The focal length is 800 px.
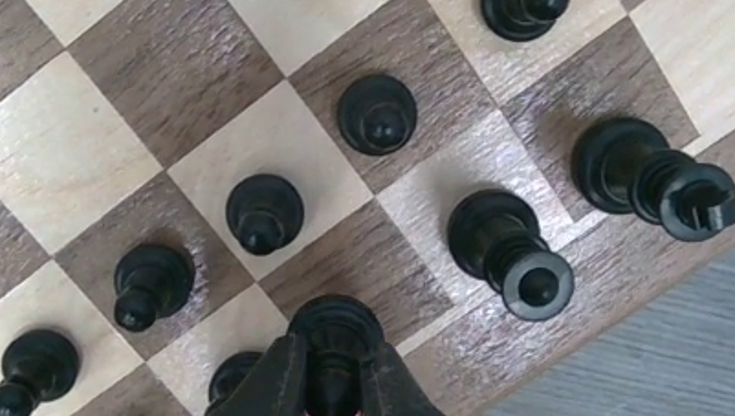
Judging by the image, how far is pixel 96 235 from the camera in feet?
0.530

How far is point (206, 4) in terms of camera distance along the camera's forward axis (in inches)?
6.03

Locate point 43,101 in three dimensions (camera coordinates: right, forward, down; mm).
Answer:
(-64, 155, -21)

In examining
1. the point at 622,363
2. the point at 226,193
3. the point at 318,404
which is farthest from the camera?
the point at 622,363

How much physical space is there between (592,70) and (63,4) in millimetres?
104

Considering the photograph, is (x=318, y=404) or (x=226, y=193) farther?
(x=226, y=193)

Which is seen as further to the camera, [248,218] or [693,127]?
[693,127]

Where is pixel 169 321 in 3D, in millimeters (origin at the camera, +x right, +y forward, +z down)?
(-42, 167, 24)

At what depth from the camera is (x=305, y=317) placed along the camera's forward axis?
0.158 m

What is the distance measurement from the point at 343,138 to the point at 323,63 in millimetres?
15

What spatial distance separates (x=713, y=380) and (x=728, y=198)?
0.333 feet

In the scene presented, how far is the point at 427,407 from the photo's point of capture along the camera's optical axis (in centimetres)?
10.5

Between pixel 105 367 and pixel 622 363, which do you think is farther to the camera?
pixel 622 363

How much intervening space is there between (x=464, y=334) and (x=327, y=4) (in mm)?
75

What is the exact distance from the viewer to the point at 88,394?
6.66 inches

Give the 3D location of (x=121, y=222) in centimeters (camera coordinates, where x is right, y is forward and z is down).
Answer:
(-5.0, 16.1, 0.3)

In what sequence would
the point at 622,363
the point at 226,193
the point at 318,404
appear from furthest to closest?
the point at 622,363, the point at 226,193, the point at 318,404

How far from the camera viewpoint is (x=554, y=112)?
0.162 meters

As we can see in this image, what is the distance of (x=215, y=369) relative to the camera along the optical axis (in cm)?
17.0

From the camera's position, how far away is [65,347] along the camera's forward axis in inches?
6.45

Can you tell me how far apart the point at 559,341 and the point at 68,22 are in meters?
0.121

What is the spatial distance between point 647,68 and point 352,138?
6.1cm

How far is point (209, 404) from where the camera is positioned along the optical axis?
172mm
